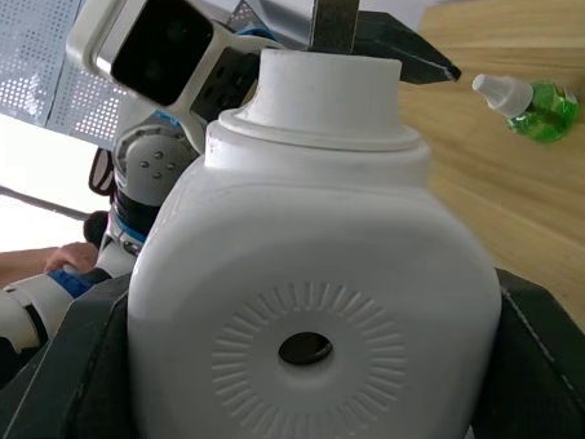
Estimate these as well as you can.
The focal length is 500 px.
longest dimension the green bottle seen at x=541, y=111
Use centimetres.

8.1 centimetres

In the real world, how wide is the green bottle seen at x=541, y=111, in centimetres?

3.7 centimetres

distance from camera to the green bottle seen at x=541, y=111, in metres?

0.384 metres

